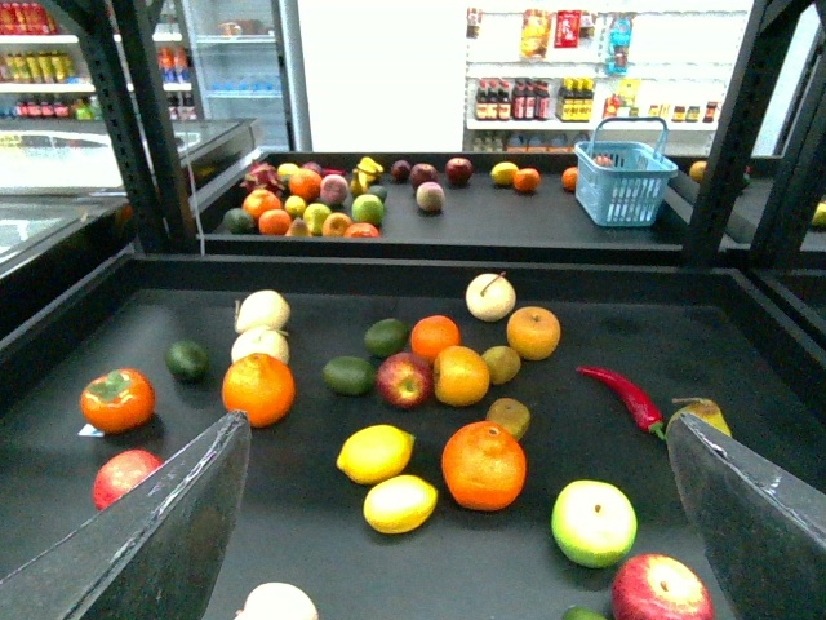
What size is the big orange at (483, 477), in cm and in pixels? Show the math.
True size ≈ 9.8 cm
Opposite edges: (483, 421), (483, 509)
Size in pixels = 509 − 421 = 88 px
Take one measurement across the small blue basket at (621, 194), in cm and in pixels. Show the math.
True size ≈ 30.4 cm
Opposite edges: (579, 173), (677, 170)
Size in pixels = √((677 − 579)² + (173 − 170)²) = 98 px
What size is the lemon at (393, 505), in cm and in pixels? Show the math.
True size ≈ 8.0 cm
Opposite edges: (364, 505), (435, 505)
Size in pixels = 435 − 364 = 71 px
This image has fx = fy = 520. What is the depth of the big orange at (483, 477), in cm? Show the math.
Distance from the camera = focal length × true size / size in pixels = 520 × 9.8 / 88 = 57.9 cm
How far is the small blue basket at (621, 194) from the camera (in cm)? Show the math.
Distance from the camera = focal length × true size / size in pixels = 520 × 30.4 / 98 = 161.3 cm
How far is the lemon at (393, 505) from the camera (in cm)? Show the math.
Distance from the camera = focal length × true size / size in pixels = 520 × 8.0 / 71 = 58.6 cm
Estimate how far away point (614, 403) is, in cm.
77.2
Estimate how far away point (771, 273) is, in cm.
104.7
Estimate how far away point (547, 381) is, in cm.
81.9
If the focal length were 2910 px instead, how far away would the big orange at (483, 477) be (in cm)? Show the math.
Distance from the camera = focal length × true size / size in pixels = 2910 × 9.8 / 88 = 324.1 cm
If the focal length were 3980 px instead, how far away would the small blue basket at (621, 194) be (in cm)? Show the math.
Distance from the camera = focal length × true size / size in pixels = 3980 × 30.4 / 98 = 1234.6 cm
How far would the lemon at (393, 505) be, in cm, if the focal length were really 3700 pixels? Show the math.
Distance from the camera = focal length × true size / size in pixels = 3700 × 8.0 / 71 = 416.9 cm
